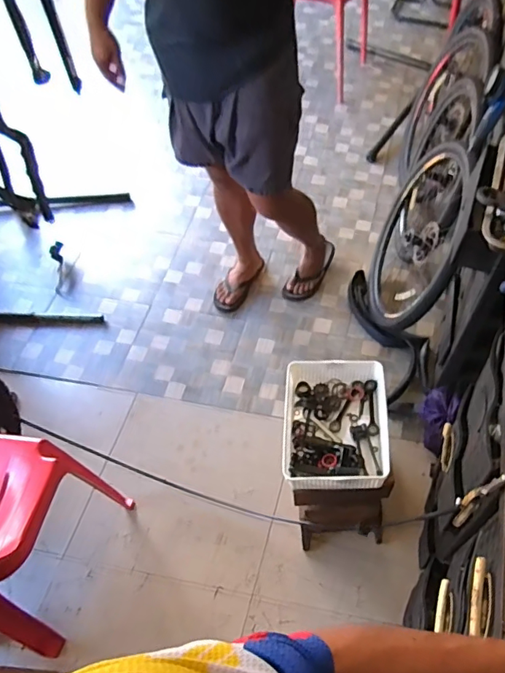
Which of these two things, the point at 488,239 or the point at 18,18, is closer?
the point at 488,239

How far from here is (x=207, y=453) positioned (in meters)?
1.685

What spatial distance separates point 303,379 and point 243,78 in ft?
2.558

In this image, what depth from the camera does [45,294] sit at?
88.11 inches

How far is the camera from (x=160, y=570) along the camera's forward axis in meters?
1.471

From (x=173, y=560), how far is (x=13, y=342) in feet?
3.670

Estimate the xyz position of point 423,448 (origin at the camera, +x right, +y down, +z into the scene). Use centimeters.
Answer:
(58.3, 38.4, 155.6)

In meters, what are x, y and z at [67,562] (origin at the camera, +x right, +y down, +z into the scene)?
(-0.559, 0.705, 1.519)

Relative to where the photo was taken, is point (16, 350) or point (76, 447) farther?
point (16, 350)

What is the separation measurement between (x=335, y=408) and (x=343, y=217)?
1331mm

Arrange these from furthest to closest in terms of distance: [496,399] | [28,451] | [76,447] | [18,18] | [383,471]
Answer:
[18,18]
[76,447]
[28,451]
[383,471]
[496,399]

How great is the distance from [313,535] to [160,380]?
32.88 inches

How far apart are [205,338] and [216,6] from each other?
1.043 meters

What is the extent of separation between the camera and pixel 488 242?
33.32 inches

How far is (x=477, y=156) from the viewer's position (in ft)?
4.569

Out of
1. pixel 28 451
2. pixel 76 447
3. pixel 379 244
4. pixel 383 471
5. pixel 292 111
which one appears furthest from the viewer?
pixel 379 244

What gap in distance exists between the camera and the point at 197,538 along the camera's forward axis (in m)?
1.505

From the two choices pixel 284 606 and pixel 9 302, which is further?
pixel 9 302

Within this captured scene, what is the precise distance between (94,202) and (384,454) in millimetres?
1953

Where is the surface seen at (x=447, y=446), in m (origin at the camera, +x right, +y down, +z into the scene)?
(0.438, 0.248, 1.020)

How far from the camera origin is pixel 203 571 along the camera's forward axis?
143.7 centimetres

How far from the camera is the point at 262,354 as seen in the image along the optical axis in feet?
6.346

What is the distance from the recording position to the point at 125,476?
1662 mm
